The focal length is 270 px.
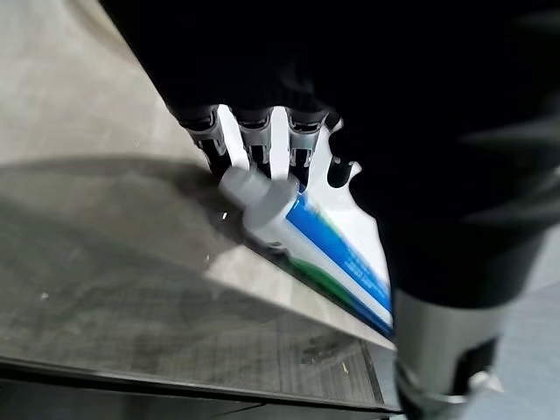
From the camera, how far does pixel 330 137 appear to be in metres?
0.092

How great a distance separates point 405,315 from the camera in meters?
0.081

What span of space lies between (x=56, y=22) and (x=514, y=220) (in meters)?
0.225

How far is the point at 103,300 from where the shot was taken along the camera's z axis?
0.526ft

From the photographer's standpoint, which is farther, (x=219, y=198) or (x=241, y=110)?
(x=219, y=198)

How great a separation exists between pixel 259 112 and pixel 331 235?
10.1 centimetres

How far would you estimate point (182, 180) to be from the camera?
0.165 m

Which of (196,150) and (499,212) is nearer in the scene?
(499,212)

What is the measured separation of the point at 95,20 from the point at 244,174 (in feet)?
0.432

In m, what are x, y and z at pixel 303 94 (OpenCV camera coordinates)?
(0.005, -0.038, 0.079)

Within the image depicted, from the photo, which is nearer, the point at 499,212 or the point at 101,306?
the point at 499,212

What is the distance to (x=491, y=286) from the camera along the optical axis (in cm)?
6.4

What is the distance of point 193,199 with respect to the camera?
0.166 m

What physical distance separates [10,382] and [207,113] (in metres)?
0.154

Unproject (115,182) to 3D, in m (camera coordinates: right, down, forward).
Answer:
(-0.085, -0.022, 0.138)

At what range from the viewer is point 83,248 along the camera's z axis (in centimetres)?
13.4

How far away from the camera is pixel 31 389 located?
0.131m
